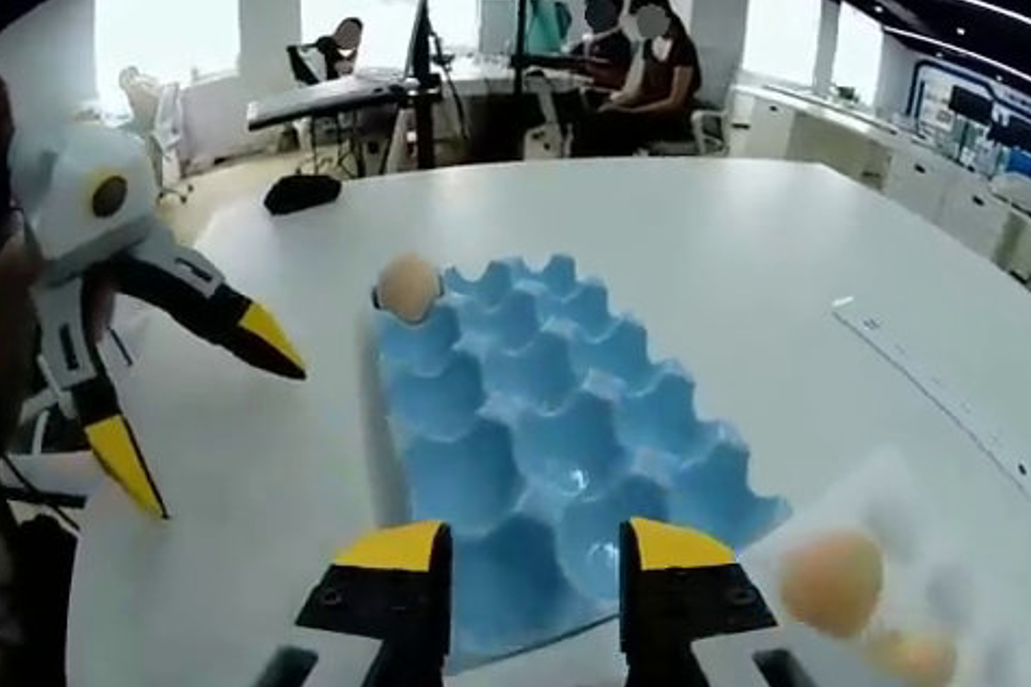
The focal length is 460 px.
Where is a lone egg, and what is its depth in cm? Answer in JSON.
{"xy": [408, 289], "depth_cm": 26.1}
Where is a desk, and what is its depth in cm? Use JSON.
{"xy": [700, 241], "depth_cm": 44.0}
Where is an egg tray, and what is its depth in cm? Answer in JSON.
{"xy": [549, 415], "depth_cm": 20.3}
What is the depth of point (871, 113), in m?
4.420
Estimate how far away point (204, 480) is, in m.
0.178
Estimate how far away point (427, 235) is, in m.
0.422
